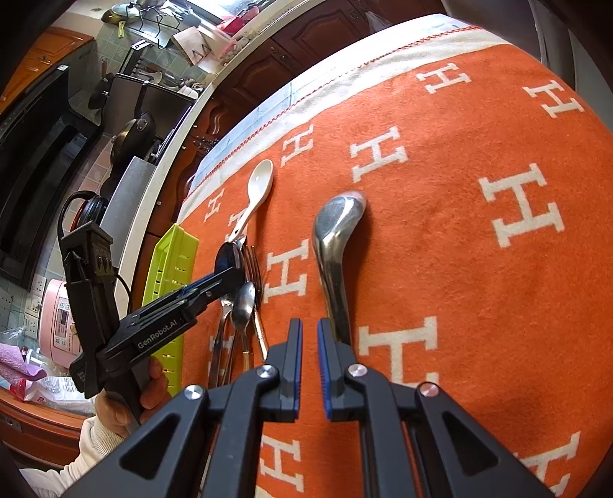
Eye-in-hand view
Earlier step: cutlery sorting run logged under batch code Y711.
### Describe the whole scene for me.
A kitchen is seen at a tilt, with a table covered by an orange cloth patterned with pale H shapes. Spoons and a fork lie on the cloth near a bright green basket, and a hand is holding a black gripper device above them. Dark wood cabinets, a counter and assorted kitchenware are in the background.

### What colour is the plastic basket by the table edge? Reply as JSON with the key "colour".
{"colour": "green"}

### What depth would a depth sensor at the camera report for pixel x=320, y=302 (centimetres)?
15.4 centimetres or so.

### Which object, the soup spoon at x=335, y=245 or pixel x=310, y=252, has more distance to the camera?
Pixel x=310, y=252, by depth.

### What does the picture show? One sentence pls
A gripper's jaws reach toward a metal spoon on a patterned cloth in a kitchen, with more cutlery and a second hand-held gripper to the left.

### what depth is pixel x=438, y=328 at
Report lengths in centimetres.
10.1 centimetres, roughly.

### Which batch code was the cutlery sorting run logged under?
The run was logged under batch code Y711.

